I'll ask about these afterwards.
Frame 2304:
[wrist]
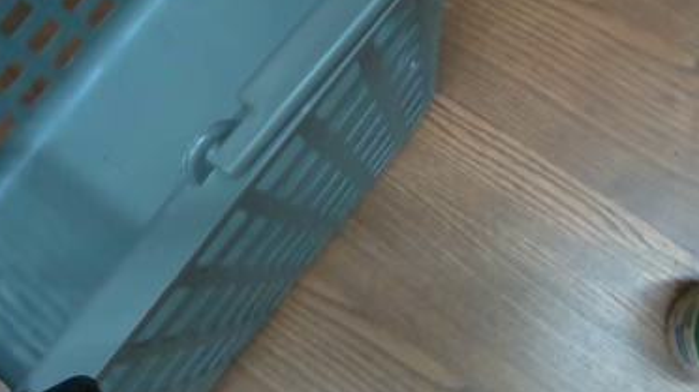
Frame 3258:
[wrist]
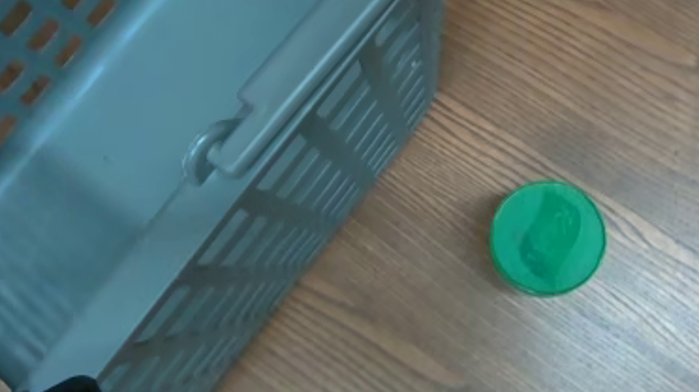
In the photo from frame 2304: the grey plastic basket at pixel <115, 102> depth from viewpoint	0.466 m
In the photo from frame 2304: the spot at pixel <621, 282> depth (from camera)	0.396 m
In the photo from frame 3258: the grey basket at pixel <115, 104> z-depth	0.467 m
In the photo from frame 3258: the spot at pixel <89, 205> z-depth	0.459 m
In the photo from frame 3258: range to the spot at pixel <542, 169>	0.422 m
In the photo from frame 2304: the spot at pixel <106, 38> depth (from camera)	0.467 m
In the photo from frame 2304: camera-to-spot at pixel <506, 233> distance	0.420 m
